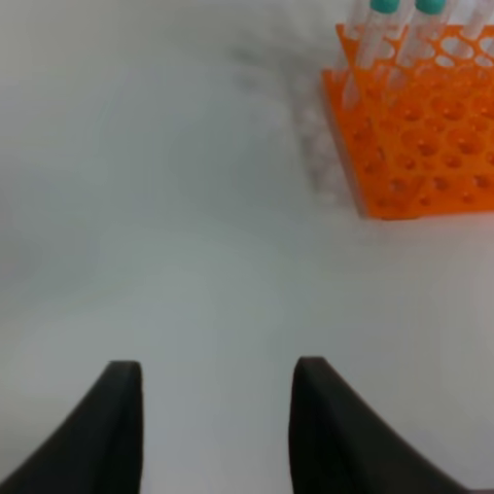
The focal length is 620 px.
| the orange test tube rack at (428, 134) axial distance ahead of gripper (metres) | 0.385 |
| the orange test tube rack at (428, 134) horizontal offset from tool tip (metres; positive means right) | 0.175 |
